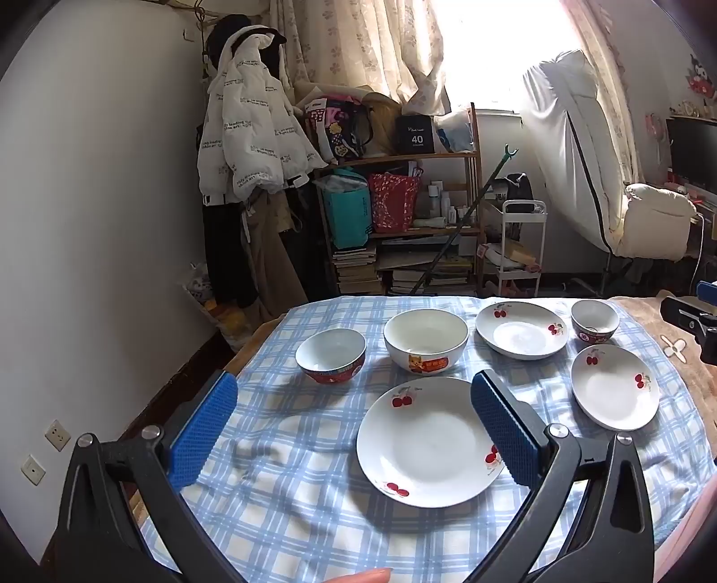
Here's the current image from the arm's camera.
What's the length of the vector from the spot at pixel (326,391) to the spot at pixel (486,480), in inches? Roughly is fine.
10 inches
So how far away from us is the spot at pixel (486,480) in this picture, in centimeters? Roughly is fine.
23 centimeters
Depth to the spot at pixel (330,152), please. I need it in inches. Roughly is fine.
40 inches
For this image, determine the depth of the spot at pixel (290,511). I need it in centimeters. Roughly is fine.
23 centimeters
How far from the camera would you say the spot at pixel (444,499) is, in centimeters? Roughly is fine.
22 centimeters
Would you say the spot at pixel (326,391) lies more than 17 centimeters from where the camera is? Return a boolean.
true
